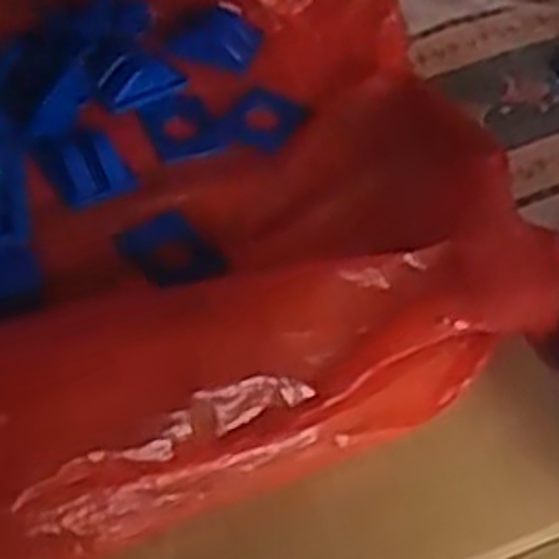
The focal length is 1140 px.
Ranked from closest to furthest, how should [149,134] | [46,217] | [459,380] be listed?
1. [459,380]
2. [46,217]
3. [149,134]

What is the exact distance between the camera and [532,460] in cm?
40.8

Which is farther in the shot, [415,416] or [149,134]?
[149,134]

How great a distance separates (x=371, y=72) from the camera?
0.567 metres

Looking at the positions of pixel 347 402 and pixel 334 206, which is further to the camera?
pixel 334 206

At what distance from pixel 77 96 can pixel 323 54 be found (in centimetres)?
12.8

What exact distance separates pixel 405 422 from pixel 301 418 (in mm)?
43

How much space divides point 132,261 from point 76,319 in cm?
5.3

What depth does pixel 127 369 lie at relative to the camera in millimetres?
385

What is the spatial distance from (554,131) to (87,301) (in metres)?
0.250

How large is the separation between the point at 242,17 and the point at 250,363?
0.258 meters

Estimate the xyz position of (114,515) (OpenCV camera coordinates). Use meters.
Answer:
(-0.052, 0.074, 0.355)

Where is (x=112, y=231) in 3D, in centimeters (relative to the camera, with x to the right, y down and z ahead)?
(-7.1, -2.0, 48.2)

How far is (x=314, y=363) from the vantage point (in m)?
0.398

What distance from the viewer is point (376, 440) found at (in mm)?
399

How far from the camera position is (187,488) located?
363 mm

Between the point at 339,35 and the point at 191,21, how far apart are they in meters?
0.079

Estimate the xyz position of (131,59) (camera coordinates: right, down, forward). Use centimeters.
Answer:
(-7.1, -10.6, 54.5)

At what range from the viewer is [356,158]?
1.712ft

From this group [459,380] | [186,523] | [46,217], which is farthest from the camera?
[46,217]

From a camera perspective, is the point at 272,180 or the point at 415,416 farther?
the point at 272,180

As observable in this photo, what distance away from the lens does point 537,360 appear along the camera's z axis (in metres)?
0.432

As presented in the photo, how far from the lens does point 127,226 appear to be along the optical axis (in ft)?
1.585
